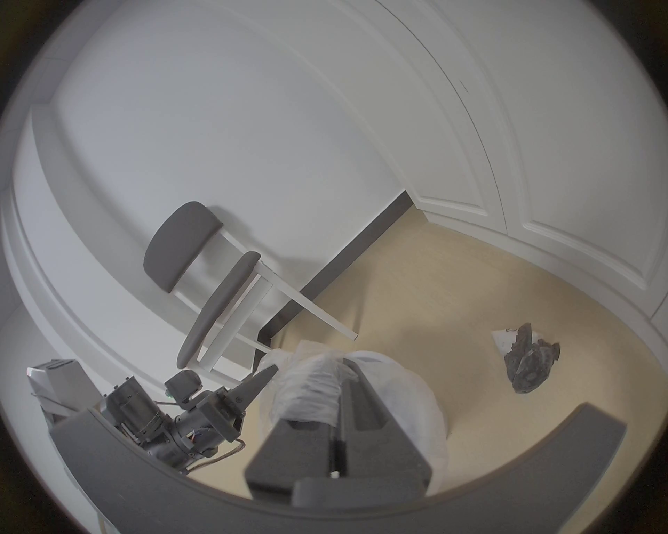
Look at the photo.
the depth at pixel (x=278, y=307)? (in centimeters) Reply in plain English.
In this image, the depth of pixel (x=278, y=307) is roughly 97.0 cm.
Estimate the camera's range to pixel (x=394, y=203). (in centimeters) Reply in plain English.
The range from the camera to pixel (x=394, y=203) is 87.6 cm.
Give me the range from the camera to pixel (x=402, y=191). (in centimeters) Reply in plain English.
In this image, the depth of pixel (x=402, y=191) is roughly 86.2 cm.
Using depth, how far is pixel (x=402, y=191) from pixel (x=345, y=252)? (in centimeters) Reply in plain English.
The Euclidean distance from pixel (x=402, y=191) to pixel (x=345, y=252) measures 44.1 cm.
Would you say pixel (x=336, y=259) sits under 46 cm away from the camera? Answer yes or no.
No.
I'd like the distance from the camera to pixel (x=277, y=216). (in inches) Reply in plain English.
Pixel (x=277, y=216) has a depth from the camera of 30.8 in.
